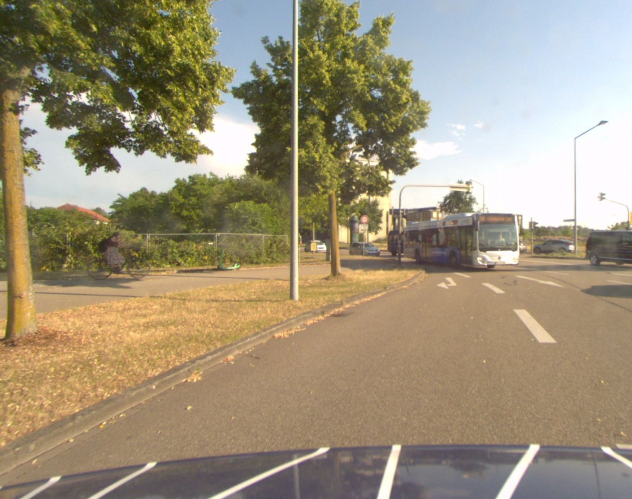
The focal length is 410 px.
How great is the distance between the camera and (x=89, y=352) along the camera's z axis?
21.2ft

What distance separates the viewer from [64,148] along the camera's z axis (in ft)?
24.9

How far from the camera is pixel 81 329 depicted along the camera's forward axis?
8480mm

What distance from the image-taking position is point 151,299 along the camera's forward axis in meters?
11.9

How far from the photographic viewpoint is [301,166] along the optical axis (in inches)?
463

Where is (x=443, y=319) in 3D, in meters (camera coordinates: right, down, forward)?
(2.74, 1.47, 8.23)

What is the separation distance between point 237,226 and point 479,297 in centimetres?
2218

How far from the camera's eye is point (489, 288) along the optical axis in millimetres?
13082

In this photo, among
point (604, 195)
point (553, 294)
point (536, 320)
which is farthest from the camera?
point (604, 195)

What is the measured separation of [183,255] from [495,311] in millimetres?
19004

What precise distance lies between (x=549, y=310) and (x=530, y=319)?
1.31m

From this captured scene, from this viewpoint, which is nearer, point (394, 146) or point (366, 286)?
point (366, 286)

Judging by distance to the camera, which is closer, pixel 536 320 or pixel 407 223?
pixel 536 320

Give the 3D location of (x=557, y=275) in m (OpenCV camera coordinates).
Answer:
(10.83, 1.19, 16.49)

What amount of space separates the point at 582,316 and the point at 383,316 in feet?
13.8

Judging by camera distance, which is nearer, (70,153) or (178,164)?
(70,153)

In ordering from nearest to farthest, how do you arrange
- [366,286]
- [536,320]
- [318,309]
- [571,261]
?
[536,320]
[318,309]
[366,286]
[571,261]

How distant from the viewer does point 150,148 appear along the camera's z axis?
311 inches

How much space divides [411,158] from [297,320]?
36.3ft

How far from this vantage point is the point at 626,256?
17906mm

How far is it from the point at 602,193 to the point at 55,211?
3360 inches

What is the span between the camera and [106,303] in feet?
37.3

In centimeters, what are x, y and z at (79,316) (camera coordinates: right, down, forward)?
(-461, 136, 948)
